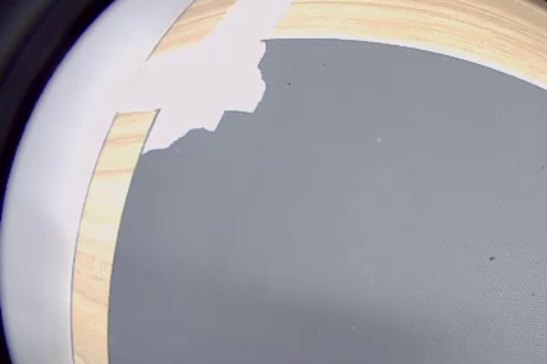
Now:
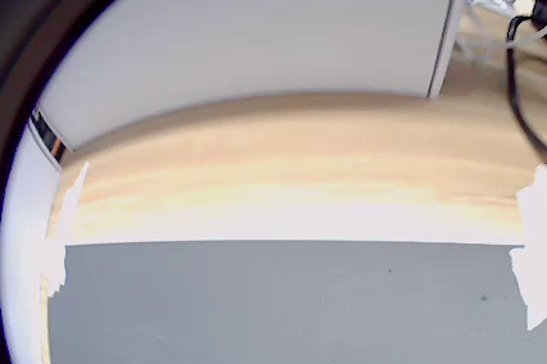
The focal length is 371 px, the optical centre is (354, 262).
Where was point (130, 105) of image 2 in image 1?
out of view
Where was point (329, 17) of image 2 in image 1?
out of view
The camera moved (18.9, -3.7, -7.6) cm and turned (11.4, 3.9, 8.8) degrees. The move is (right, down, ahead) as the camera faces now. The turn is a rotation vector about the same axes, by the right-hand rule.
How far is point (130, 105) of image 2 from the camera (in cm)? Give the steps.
Match in image 1: out of view, so can't triangulate
Depth by eye ≈ 17.8 cm
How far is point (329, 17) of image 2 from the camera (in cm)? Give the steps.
Match in image 1: out of view, so can't triangulate
Depth by eye ≈ 13.0 cm
